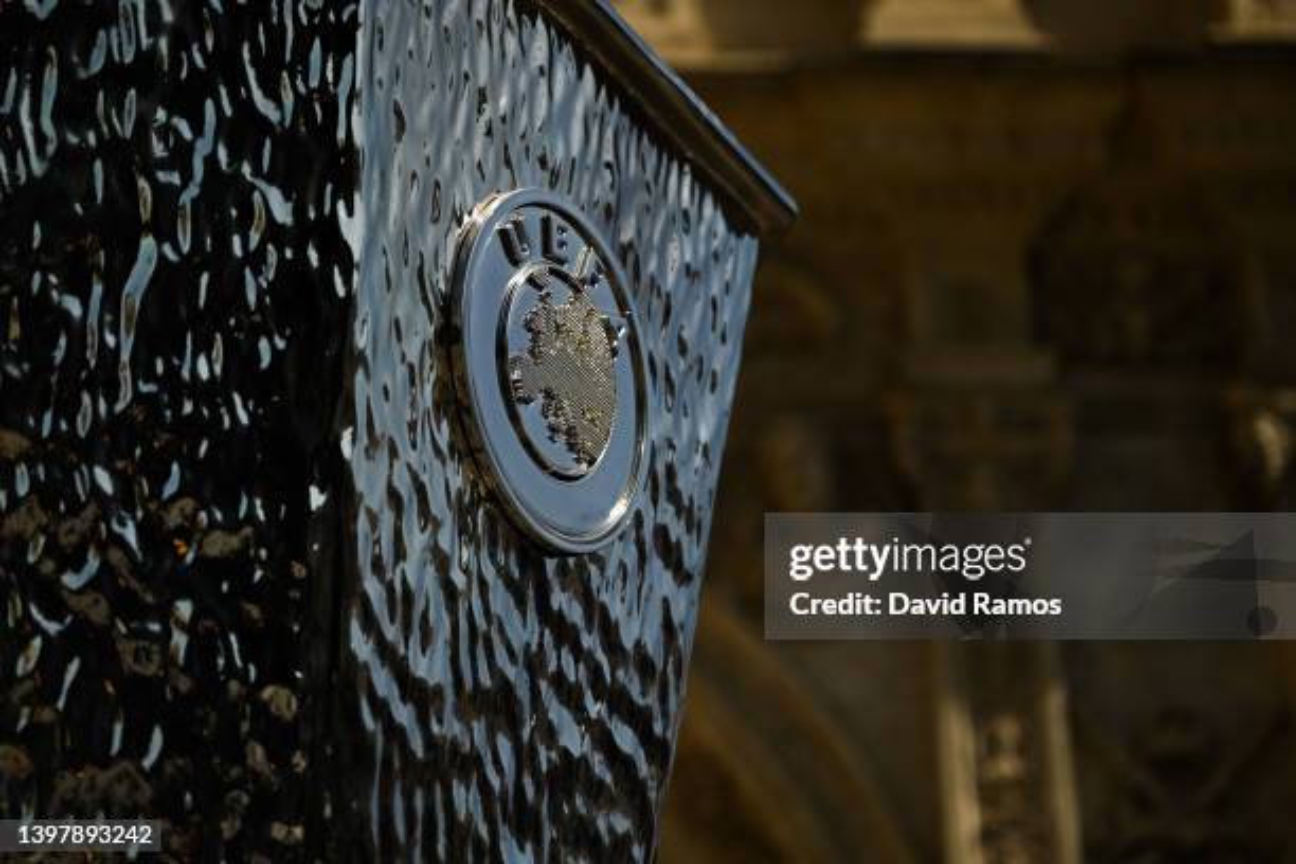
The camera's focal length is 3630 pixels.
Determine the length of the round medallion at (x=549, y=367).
34 cm

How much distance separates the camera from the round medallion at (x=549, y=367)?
341 cm

